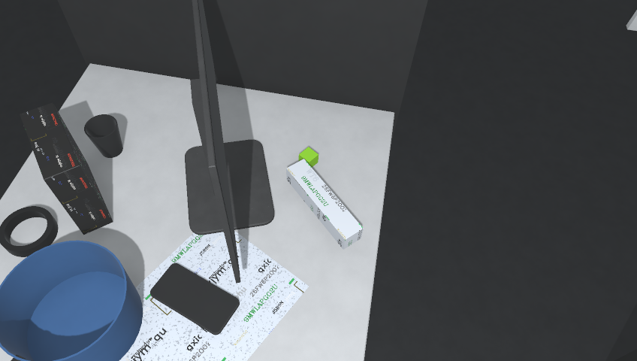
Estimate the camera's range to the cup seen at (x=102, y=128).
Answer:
~41.6 inches
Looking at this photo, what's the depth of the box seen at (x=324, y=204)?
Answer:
~38.3 inches
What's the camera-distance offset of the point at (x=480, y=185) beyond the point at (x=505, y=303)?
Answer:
~11.8 inches
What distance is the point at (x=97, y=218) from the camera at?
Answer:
~37.2 inches
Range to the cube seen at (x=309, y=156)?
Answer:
~41.5 inches
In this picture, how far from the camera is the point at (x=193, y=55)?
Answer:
~45.1 inches
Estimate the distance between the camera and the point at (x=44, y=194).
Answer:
~39.7 inches
